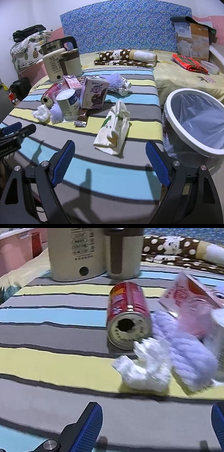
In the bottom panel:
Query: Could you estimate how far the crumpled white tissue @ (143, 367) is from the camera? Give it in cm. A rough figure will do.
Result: 16 centimeters
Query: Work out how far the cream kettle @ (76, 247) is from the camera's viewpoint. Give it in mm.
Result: 376 millimeters
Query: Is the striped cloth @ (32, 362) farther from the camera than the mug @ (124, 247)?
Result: No
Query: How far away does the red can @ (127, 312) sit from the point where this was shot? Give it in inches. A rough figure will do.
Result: 8 inches
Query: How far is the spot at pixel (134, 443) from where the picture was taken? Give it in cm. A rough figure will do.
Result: 13 centimeters
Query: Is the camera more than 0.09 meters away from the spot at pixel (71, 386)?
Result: Yes
